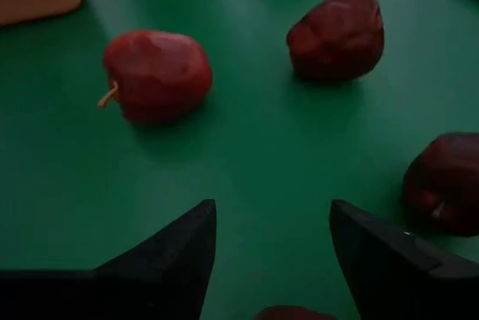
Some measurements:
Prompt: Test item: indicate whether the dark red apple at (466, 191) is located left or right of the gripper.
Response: Right.

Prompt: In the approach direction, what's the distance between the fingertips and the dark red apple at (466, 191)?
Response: 0.053 m.

